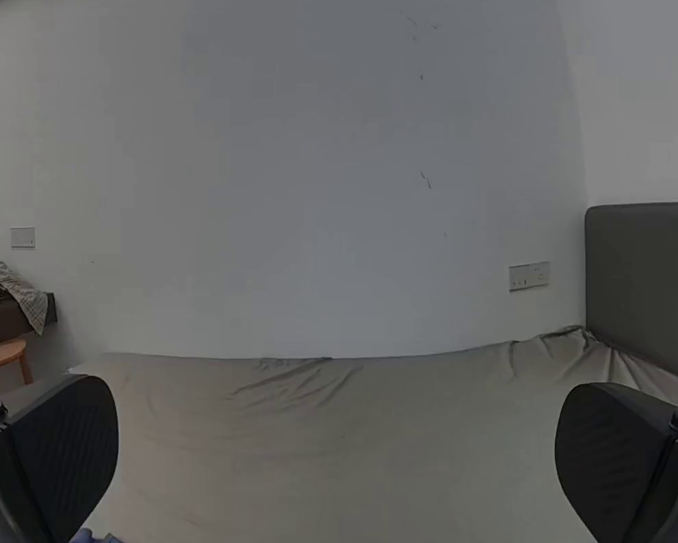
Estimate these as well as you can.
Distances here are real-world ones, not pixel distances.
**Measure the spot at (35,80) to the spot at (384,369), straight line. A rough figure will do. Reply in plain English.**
Around 2.0 meters.

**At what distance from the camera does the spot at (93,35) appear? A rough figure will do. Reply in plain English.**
Roughly 1.3 meters.

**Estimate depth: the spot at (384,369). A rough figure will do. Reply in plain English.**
I'd say 1.3 meters.

